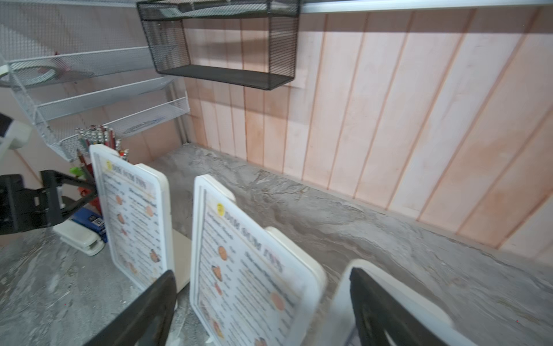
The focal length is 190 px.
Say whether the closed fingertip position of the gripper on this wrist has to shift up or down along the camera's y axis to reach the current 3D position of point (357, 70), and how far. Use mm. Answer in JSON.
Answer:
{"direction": "up", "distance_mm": 242}

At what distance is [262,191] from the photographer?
0.525 metres

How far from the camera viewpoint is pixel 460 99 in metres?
0.336

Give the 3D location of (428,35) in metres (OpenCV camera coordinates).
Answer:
(0.274, -0.211, 0.323)

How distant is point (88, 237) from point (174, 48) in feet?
1.526

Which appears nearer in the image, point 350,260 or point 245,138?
point 350,260

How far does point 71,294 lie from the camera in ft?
1.099

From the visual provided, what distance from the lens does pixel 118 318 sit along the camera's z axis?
0.228 ft

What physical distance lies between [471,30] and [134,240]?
59.2cm

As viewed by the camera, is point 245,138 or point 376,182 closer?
point 376,182

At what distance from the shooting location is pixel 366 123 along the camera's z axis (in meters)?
0.431

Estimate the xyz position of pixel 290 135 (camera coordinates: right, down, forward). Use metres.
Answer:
(0.071, -0.094, 0.546)

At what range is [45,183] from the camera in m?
0.247

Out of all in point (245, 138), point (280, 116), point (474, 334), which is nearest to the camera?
point (474, 334)

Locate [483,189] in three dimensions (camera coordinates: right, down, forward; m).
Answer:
(0.417, 0.034, 0.368)

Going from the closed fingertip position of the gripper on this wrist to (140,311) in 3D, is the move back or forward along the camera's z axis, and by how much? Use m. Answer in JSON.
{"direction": "back", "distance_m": 0.020}

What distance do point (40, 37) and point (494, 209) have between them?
0.985 metres

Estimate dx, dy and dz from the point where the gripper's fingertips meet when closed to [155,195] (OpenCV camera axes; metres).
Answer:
(-0.133, -0.024, 0.133)

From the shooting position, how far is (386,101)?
1.291ft

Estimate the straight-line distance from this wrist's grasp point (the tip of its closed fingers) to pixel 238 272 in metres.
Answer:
0.126

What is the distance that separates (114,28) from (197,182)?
0.576m

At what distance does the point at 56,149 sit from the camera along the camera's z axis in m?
0.406

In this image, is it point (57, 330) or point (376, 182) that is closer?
point (57, 330)

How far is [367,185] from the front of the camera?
0.490 m

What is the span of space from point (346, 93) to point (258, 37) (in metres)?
0.247

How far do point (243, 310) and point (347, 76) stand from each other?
434 mm

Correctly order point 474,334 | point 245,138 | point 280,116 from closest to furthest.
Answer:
point 474,334
point 280,116
point 245,138
